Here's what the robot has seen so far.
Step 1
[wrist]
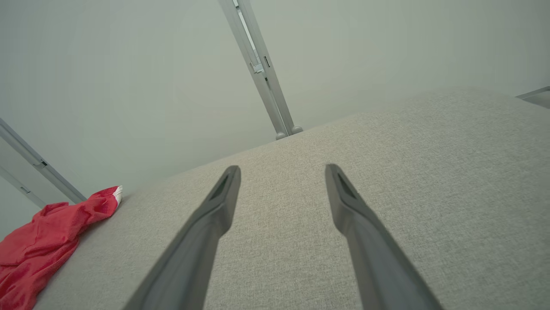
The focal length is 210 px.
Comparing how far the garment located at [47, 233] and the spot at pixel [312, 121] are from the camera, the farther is the spot at pixel [312, 121].
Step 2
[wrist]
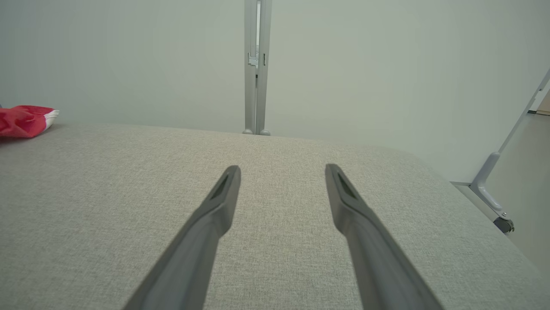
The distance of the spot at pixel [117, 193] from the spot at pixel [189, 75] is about 22 in.
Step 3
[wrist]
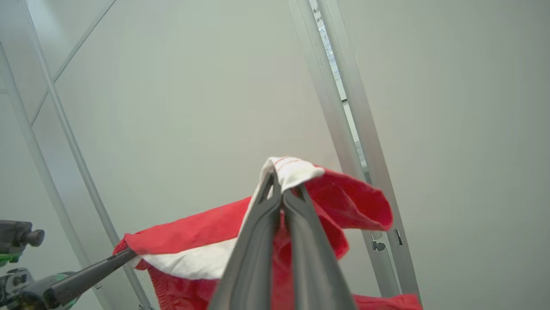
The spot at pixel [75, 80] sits 29 in from the camera.
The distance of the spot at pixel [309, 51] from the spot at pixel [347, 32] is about 3 in.
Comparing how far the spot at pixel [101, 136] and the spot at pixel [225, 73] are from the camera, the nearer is the spot at pixel [225, 73].
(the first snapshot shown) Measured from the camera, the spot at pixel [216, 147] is 33 in away.
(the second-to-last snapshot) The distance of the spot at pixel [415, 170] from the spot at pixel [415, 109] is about 18 in.
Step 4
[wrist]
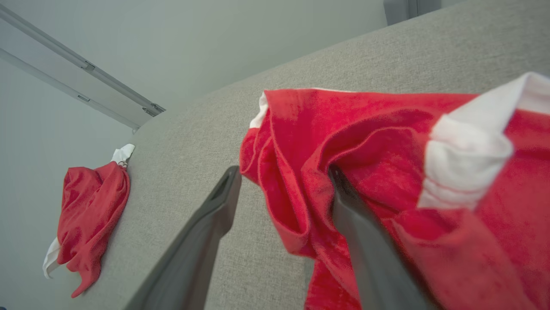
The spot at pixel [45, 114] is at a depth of 27 in.
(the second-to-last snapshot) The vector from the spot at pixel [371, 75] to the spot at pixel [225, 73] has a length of 12 in.
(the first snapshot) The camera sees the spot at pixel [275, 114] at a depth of 30 in.
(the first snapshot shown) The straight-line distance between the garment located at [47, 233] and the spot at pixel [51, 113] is 24 in.
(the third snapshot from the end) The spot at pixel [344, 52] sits 26 in from the camera.
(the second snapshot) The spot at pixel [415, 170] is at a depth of 16 in.
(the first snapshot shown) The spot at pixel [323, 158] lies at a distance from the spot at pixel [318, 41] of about 18 in.
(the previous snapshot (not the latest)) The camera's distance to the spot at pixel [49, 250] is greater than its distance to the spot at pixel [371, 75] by 13 in.
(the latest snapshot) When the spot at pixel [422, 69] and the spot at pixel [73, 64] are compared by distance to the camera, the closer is the spot at pixel [422, 69].
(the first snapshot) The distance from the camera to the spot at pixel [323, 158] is 13 in.
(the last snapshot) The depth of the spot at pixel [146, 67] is 30 in.
